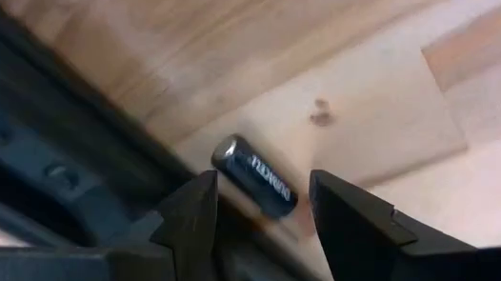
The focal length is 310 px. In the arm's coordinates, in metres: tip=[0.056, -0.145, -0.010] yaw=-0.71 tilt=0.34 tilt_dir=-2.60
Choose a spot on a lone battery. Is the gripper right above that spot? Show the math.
Lone battery: at (254, 176)
Spot straight below the gripper: (268, 178)
Offset right in the image ≈ -0.005 m
Offset up in the image ≈ 0.001 m
Image right, in the arm's axes = (cos(yaw), sin(yaw)) = (cos(-0.71), sin(-0.71)) = (0.758, -0.652)
Image up, in the arm's axes = (-sin(yaw), cos(yaw)) = (0.652, 0.758)
Move = offset right × image right + offset up × image up = -0.005 × (0.758, -0.652) + 0.001 × (0.652, 0.758) = (-0.003, 0.004) m
Target = tip + move = (0.056, -0.145) + (-0.003, 0.004) = (0.053, -0.141) m
Distance to move = √((-0.003)² + 0.004²) = 0.005 m
Lined up (within 0.02 m)? 0.005 < 0.02, so yes
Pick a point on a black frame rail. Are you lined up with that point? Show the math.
Black frame rail: at (37, 138)
Spot straight below the gripper: (268, 178)
Offset right in the image ≈ -0.071 m
Offset up in the image ≈ 0.023 m
Image right, in the arm's axes = (cos(yaw), sin(yaw)) = (cos(-0.71), sin(-0.71)) = (0.758, -0.652)
Image up, in the arm's axes = (-sin(yaw), cos(yaw)) = (0.652, 0.758)
Move = offset right × image right + offset up × image up = -0.071 × (0.758, -0.652) + 0.023 × (0.652, 0.758) = (-0.039, 0.064) m
Target = tip + move = (0.056, -0.145) + (-0.039, 0.064) = (0.017, -0.081) m
Distance to move = √((-0.039)² + 0.064²) = 0.075 m
Lined up (within 0.02 m)? 0.075 ≥ 0.02, so no
